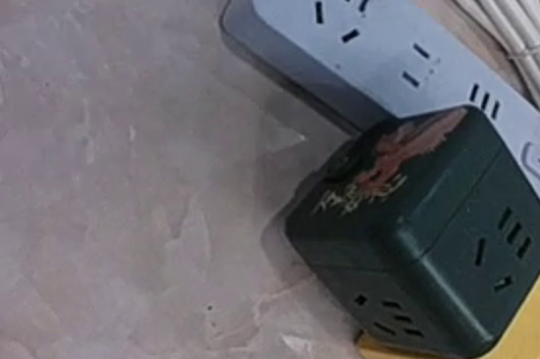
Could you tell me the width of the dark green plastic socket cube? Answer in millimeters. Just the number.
70

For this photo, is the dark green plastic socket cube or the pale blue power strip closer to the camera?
dark green plastic socket cube

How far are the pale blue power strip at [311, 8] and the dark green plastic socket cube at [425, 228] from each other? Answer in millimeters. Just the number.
84

